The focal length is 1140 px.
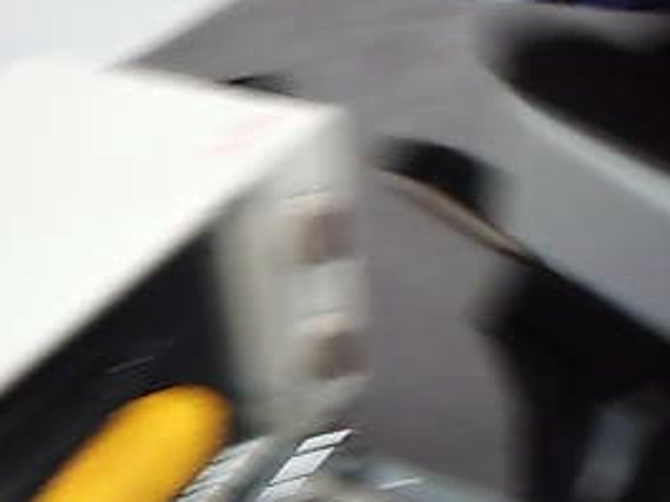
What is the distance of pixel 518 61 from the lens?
20.3 cm

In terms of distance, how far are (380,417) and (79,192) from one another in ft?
0.776

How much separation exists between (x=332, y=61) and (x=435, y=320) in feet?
1.328

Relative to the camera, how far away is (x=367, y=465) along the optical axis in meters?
0.628

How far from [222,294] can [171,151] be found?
7.0cm

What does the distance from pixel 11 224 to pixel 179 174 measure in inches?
2.97

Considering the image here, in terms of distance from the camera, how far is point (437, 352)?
0.702 metres

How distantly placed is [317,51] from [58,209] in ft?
2.028

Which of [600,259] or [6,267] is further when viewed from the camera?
[6,267]

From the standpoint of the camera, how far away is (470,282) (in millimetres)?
758

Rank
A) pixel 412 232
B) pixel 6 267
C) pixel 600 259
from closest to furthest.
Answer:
1. pixel 600 259
2. pixel 6 267
3. pixel 412 232

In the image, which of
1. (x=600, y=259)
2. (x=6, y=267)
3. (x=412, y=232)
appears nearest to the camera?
(x=600, y=259)

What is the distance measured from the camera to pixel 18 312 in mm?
440

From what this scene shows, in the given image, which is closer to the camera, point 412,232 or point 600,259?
point 600,259

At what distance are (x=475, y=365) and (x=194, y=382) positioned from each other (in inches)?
8.66

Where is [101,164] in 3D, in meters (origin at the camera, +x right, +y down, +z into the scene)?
(-0.107, -0.039, 0.530)

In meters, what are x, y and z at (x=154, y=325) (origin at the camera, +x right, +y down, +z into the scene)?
(-0.078, 0.032, 0.491)

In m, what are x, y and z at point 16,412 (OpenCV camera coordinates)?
(-0.122, 0.062, 0.440)

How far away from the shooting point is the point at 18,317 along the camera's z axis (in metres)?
0.439

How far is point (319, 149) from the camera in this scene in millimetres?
552

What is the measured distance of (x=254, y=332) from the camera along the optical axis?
0.552 m

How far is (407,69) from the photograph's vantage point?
1.035 metres
